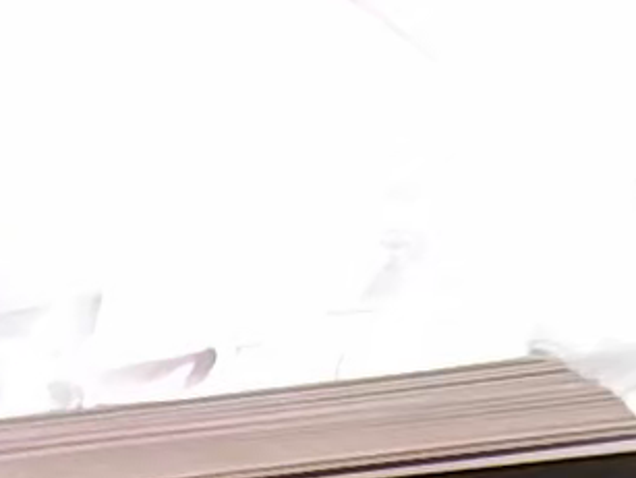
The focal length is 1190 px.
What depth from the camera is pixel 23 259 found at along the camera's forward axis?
677mm

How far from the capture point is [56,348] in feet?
2.00

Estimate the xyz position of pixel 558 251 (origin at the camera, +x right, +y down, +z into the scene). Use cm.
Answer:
(12.8, 0.6, 64.3)

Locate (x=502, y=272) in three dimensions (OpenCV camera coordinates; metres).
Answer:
(0.096, 0.017, 0.626)

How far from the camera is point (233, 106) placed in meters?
0.89

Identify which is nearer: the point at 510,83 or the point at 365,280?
the point at 365,280

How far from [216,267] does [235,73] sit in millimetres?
322

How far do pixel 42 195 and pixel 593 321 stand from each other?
343 millimetres

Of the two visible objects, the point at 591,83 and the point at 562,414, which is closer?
the point at 562,414

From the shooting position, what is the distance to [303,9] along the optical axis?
3.368ft

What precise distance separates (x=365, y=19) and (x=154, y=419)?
0.75m

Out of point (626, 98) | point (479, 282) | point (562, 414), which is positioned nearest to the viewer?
point (562, 414)

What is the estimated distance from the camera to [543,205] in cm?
69.3

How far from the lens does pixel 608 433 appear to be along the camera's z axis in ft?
0.97

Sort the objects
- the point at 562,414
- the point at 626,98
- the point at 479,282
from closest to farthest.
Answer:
the point at 562,414, the point at 479,282, the point at 626,98

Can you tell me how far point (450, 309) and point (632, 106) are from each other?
341mm

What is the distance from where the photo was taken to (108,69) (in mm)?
941

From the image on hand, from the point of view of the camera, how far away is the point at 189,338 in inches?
23.89

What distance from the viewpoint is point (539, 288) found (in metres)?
0.61

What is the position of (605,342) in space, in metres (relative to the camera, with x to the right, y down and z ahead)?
(0.140, 0.050, 0.586)

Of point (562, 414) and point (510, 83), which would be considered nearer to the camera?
point (562, 414)

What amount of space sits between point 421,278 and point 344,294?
0.135 ft

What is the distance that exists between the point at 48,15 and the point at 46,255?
38.8cm
